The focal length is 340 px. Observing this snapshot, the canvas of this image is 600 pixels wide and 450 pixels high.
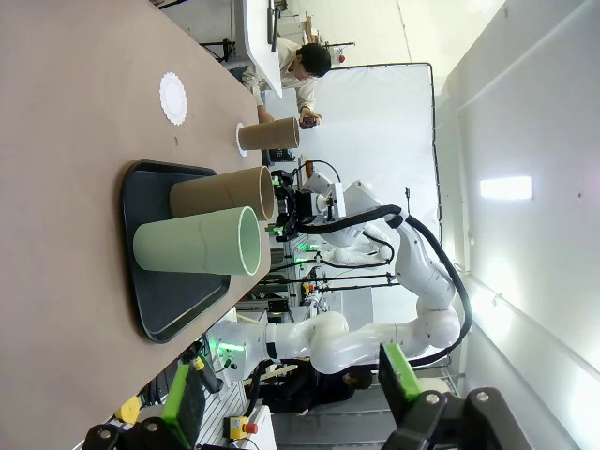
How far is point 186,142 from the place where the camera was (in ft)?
1.946

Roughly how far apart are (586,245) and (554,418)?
136.6 cm

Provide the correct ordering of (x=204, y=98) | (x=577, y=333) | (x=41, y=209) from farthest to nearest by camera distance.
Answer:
1. (x=577, y=333)
2. (x=204, y=98)
3. (x=41, y=209)

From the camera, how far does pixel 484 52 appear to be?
2.738 m

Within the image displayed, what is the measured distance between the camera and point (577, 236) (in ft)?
5.776

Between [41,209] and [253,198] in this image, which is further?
[253,198]

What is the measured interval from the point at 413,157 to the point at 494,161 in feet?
2.807

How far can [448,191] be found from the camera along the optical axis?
12.232 feet

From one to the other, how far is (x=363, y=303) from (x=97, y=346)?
2685 millimetres

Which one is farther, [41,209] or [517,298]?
[517,298]

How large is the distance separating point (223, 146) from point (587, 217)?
227.8 centimetres

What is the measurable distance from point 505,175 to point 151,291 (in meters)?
3.226

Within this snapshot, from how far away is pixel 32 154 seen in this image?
251mm

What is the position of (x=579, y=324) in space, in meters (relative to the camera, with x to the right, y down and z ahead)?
(1.974, 0.638, 1.683)

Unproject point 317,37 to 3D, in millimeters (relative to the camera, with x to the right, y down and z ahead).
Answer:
(265, -2188, 3378)

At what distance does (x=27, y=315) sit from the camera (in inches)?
9.40

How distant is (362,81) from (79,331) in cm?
355.4

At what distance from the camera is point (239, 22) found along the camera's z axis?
104.9 cm

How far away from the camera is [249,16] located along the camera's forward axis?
1.052 meters

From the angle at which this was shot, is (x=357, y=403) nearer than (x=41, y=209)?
No

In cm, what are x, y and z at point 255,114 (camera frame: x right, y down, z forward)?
(-12.7, -39.1, 108.1)

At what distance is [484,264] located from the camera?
3285 mm

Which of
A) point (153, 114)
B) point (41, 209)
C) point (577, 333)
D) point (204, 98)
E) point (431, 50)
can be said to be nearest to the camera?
point (41, 209)
